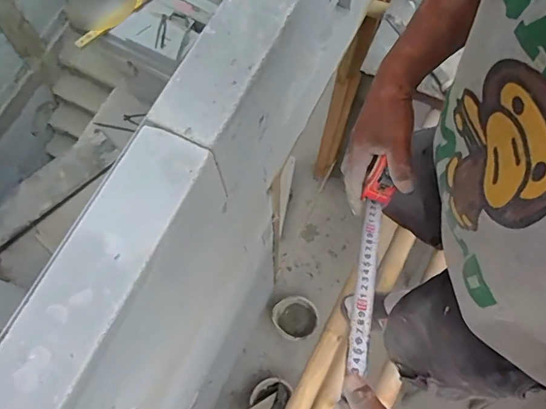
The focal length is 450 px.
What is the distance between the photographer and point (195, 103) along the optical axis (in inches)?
23.18

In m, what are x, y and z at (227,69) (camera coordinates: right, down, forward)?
(-0.061, -0.181, 0.604)

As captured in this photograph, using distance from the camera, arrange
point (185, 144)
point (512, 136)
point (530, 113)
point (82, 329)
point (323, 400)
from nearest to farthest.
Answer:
point (530, 113), point (512, 136), point (82, 329), point (185, 144), point (323, 400)

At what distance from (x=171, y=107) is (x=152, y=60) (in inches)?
88.38

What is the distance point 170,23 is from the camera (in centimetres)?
266.5

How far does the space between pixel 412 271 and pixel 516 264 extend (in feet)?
3.212

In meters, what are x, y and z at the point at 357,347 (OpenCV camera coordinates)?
(0.082, 0.140, 0.436)

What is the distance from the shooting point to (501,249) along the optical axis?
304 mm

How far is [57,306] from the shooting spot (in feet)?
1.702

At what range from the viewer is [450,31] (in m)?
0.432

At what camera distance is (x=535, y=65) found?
9.55 inches

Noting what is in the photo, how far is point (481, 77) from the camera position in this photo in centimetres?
30.7

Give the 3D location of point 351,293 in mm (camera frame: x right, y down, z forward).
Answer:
(218, 247, 1240)

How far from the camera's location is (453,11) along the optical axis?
0.420 meters

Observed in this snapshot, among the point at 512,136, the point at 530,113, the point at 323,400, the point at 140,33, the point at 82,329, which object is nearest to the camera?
the point at 530,113

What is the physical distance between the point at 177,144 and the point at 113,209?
113 mm

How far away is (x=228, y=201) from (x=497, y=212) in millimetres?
527

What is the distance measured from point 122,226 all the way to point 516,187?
432 mm

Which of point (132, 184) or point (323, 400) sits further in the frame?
point (323, 400)

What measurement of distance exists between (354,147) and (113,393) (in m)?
0.487

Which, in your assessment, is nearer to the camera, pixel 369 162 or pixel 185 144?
pixel 369 162

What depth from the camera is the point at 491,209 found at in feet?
0.995
